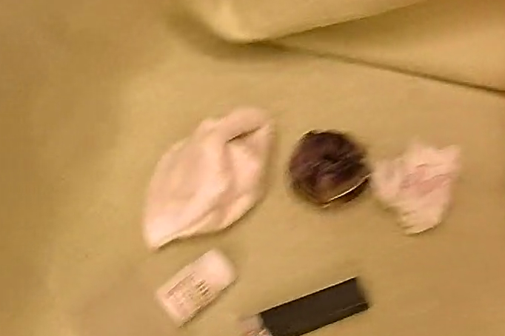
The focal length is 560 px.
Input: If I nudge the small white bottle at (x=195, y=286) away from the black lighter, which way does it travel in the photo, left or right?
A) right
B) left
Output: B
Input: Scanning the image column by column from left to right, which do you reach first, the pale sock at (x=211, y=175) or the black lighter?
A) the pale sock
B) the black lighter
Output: A
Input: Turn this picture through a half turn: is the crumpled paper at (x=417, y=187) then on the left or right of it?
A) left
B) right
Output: A
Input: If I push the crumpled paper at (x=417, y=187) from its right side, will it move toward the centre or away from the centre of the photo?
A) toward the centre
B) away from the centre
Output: A
